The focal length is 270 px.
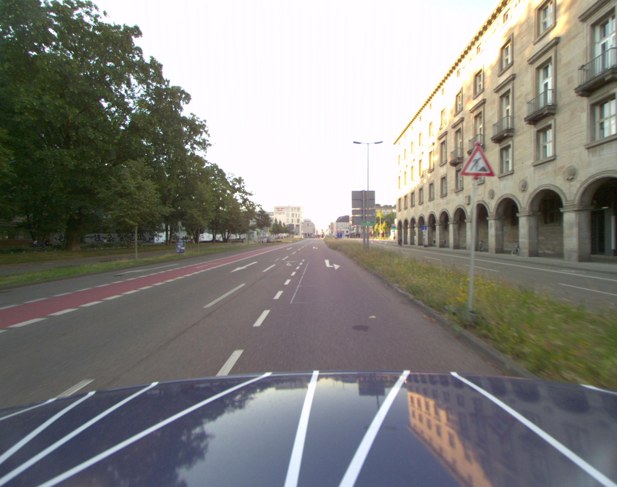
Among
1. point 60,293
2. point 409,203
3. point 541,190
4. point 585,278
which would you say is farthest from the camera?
point 409,203

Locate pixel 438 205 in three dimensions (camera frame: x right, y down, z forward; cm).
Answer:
(1644, -477, 3315)

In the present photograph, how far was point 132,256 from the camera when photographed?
2271 cm

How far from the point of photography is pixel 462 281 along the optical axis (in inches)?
287

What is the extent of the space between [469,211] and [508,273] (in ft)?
54.0

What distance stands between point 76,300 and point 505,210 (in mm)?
27509

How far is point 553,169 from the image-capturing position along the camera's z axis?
53.8ft

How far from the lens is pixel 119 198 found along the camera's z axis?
66.7 feet

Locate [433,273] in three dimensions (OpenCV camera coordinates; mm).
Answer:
(4466, 1043, 9455)

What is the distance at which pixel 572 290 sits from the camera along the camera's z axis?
27.6ft

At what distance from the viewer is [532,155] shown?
18.1 m

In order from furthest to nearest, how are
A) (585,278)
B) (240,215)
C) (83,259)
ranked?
(240,215) > (83,259) > (585,278)

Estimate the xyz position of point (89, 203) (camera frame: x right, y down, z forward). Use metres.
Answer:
(-14.98, -2.80, 18.80)

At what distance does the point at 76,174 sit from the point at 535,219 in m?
31.0

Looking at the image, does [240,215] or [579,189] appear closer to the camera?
[579,189]

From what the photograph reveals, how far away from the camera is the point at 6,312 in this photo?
22.7ft

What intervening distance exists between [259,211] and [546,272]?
160 feet

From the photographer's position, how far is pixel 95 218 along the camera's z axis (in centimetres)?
2253

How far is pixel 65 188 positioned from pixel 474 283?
2424 centimetres

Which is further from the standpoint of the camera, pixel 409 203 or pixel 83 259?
pixel 409 203

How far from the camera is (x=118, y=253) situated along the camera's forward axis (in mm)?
23241

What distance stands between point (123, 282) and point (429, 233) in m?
35.3

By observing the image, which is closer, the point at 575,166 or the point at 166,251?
the point at 575,166
